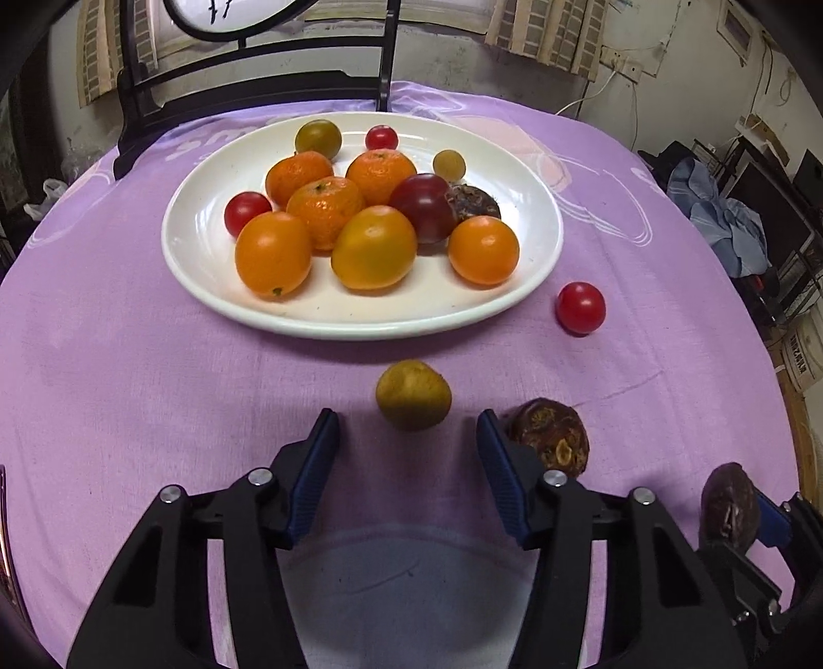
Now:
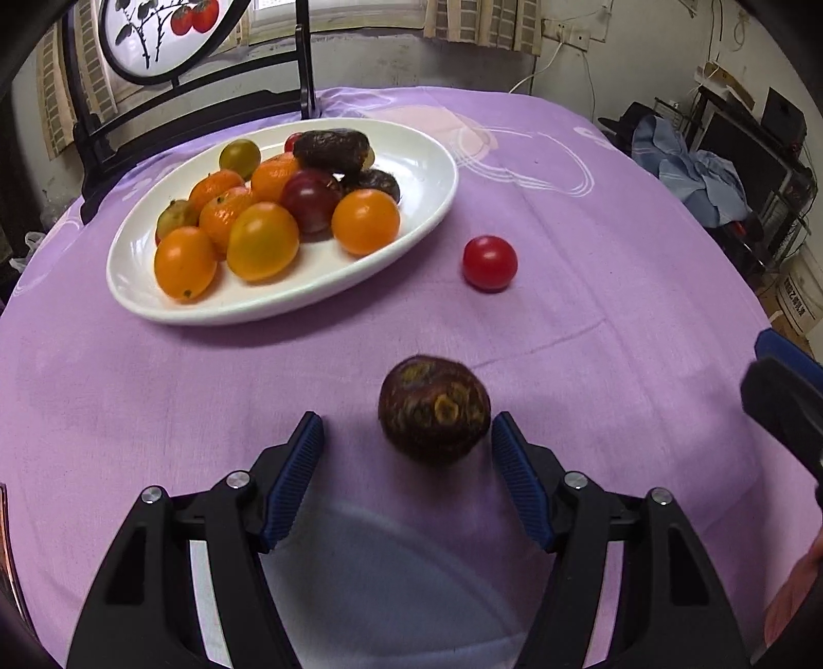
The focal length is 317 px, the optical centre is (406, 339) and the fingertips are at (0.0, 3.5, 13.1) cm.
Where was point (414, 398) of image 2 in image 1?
[541, 440]
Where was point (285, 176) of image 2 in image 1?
[392, 177]
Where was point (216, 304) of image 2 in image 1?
[314, 311]
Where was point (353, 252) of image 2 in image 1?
[467, 279]
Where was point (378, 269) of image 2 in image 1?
[503, 306]
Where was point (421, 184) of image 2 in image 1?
[525, 219]
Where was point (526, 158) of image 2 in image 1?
[596, 197]
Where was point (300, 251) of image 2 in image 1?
[413, 266]
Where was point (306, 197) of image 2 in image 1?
[424, 207]
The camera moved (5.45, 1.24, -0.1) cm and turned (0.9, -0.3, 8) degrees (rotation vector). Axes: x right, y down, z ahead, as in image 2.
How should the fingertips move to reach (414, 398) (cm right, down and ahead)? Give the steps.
Match in image 1: (541, 440)
Lens distortion: too large to triangulate
Depth by eye ≈ 10.9 cm
Right of the camera = (x − centre x) × depth ÷ focal length = (414 − 406) × 10.9 ÷ 317 = 0.3 cm
Down from the camera = (y − centre y) × depth ÷ focal length = (398 − 339) × 10.9 ÷ 317 = 2.0 cm
Offset = (right, down, depth) − fingertips = (0.3, 2.0, 10.9) − (0.0, 3.5, 13.1) = (0.3, -1.5, -2.2) cm
Would the fingertips close on that exact spot? no
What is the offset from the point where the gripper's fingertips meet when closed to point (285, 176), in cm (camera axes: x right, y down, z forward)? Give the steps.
Match in image 1: (392, 177)
Lens distortion: too large to triangulate
Depth by eye ≈ 16.6 cm
Right of the camera ≈ -7.4 cm
Down from the camera ≈ -10.0 cm
Offset = (right, down, depth) − fingertips = (-7.4, -10.0, 16.6) − (0.0, 3.5, 13.1) = (-7.4, -13.5, 3.5) cm
Would the fingertips close on that exact spot? no
